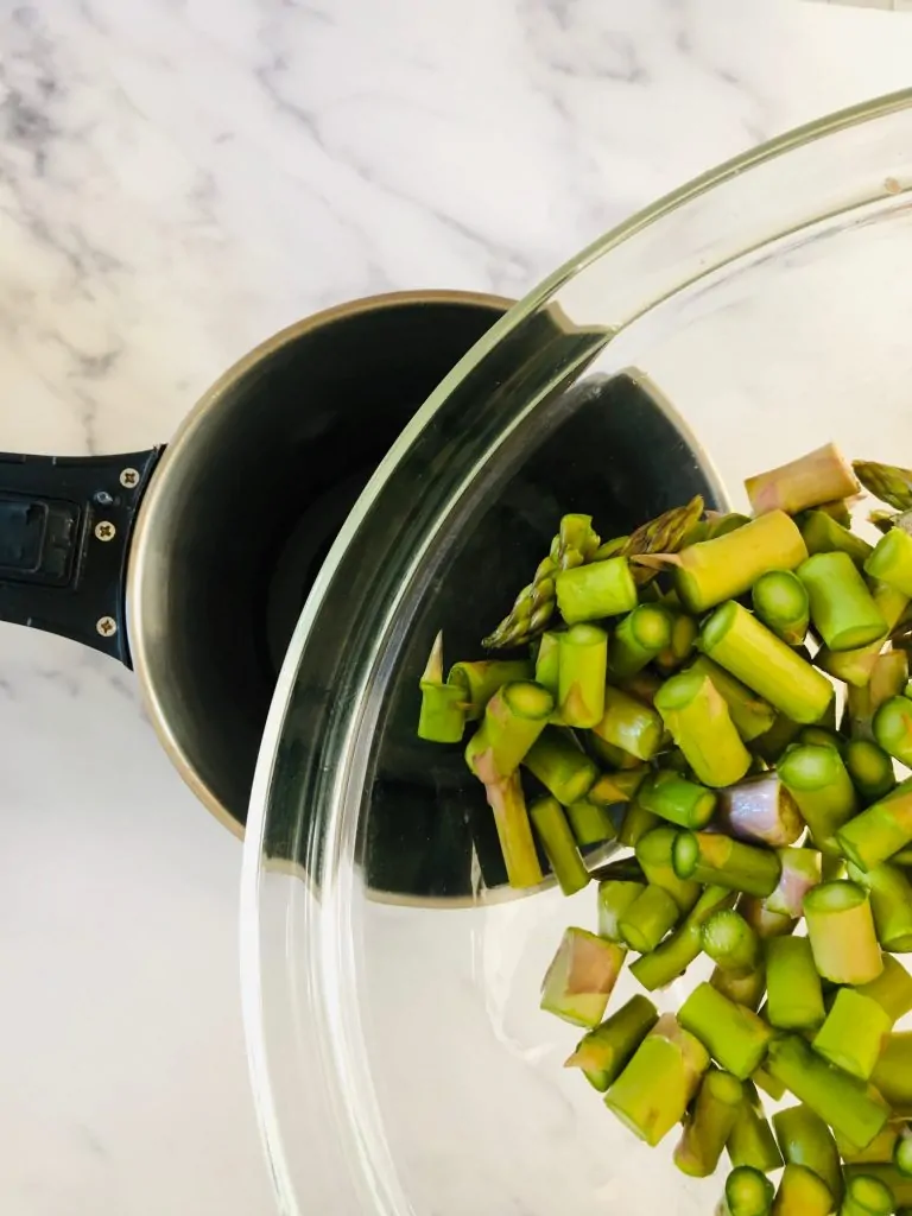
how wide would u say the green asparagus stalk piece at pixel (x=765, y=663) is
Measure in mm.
11 millimetres
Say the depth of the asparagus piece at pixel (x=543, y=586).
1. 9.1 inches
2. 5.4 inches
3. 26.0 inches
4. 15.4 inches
4. 15.4 inches
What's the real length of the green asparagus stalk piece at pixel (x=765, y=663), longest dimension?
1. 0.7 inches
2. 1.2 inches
2. 1.2 inches
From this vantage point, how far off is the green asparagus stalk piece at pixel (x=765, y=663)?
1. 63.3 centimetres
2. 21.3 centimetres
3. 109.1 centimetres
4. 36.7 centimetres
4. 36.7 centimetres
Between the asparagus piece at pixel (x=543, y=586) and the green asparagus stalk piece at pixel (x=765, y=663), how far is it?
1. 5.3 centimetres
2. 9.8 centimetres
1. 5.3 centimetres
